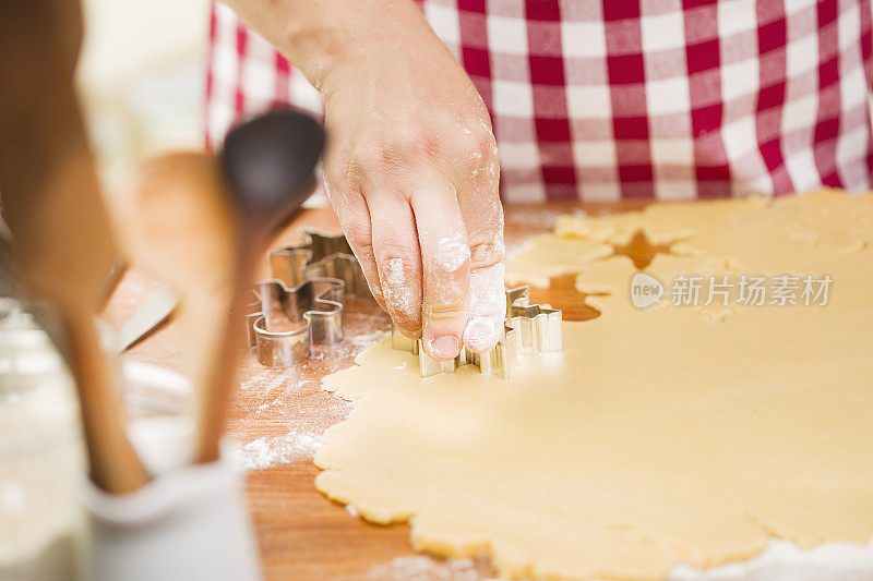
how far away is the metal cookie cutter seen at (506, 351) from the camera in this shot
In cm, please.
It's 52.6 cm away.

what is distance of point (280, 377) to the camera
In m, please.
Approximately 0.537 m.

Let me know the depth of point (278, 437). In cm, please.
Roughly 48.7 cm from the viewpoint.

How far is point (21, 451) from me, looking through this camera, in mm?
About 352 mm.

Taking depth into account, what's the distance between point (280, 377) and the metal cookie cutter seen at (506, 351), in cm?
I get 9.7 cm.

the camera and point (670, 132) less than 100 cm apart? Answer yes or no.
Yes

